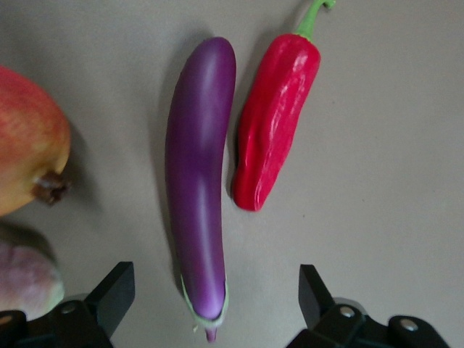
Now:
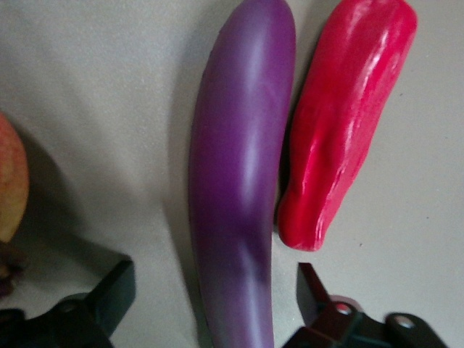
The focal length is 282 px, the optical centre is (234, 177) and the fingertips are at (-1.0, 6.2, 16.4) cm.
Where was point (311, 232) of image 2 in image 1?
[252, 196]
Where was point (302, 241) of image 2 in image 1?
[247, 203]
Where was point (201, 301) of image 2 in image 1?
[174, 236]
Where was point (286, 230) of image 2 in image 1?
[237, 195]
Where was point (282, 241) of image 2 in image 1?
[235, 204]
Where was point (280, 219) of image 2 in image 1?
[234, 187]
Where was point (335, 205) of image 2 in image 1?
[269, 178]
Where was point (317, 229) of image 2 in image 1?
[256, 194]
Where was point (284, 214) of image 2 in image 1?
[236, 184]
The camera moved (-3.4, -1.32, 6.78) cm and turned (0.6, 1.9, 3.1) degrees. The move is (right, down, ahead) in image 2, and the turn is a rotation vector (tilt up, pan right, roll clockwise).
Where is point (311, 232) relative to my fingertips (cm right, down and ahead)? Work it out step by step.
In image 1: (252, 196)
Lens distortion: small
Corrected for the turn = (252, 196) rotated by (-0.6, -1.9, -3.1) degrees = (244, 198)
Disparity in x = 244 - 311 = -67 px
Pixels from centre = 244 - 234 = 10 px
Depth = (focal length * move right - pixels from centre * move ahead) / disparity = (282 * (-3.4) - 10 * 6.78) / (-67) = (-958.8 - 67.8) / (-67) = -1026.6 / (-67) = 15.3 cm
Right of the camera = (x - centre x) * depth / focal length = (311 - 234) * 15.3 / 282 = 4.2 cm
Down from the camera = (y - centre y) * depth / focal length = (232 - 177) * 15.3 / 282 = 3.0 cm
Offset = (right, down, depth) - fingertips = (4.2, 3.0, 15.3) - (-1.0, 6.2, 16.4) = (5.2, -3.2, -1.1) cm
Between the fingers? no
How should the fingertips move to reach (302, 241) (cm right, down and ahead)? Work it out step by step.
In image 1: (247, 203)
Lens distortion: small
Corrected for the turn = (247, 203) rotated by (-0.6, -1.9, -3.1) degrees = (239, 205)
Disparity in x = 239 - 302 = -63 px
Pixels from centre = 239 - 234 = 5 px
Depth = (focal length * move right - pixels from centre * move ahead) / disparity = (282 * (-3.4) - 5 * 6.78) / (-63) = (-958.8 - 33.9) / (-63) = -992.7 / (-63) = 15.8 cm
Right of the camera = (x - centre x) * depth / focal length = (302 - 234) * 15.8 / 282 = 3.8 cm
Down from the camera = (y - centre y) * depth / focal length = (241 - 177) * 15.8 / 282 = 3.6 cm
Offset = (right, down, depth) - fingertips = (3.8, 3.6, 15.8) - (-1.0, 6.2, 16.4) = (4.8, -2.6, -0.6) cm
Between the fingers? no
